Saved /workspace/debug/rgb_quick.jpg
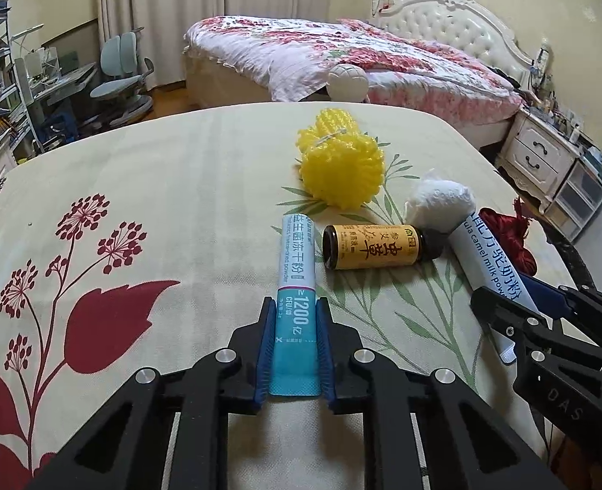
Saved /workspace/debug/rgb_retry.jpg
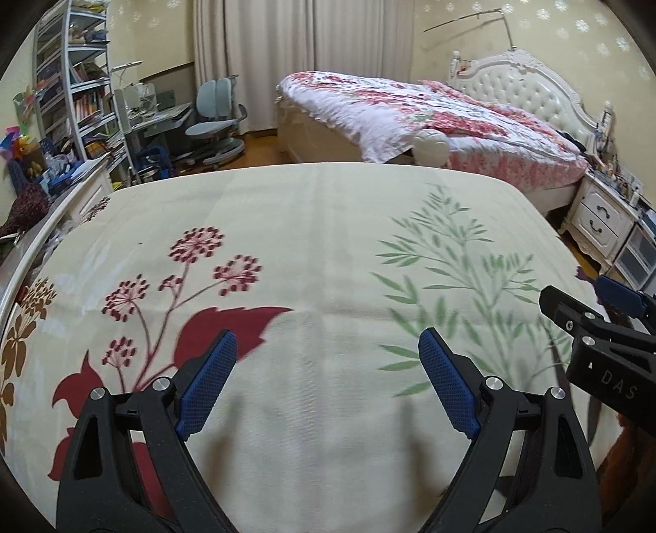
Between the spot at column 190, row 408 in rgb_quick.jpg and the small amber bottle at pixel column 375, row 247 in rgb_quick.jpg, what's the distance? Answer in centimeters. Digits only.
11.0

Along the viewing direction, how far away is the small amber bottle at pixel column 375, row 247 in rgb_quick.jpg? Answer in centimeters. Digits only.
13.2

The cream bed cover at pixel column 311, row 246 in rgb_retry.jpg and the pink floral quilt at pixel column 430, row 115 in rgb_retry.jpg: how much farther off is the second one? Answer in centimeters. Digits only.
39.7

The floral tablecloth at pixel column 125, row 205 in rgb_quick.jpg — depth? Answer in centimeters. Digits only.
17.1

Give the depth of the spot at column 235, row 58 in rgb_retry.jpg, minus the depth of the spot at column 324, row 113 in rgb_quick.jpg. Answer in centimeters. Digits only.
158.7

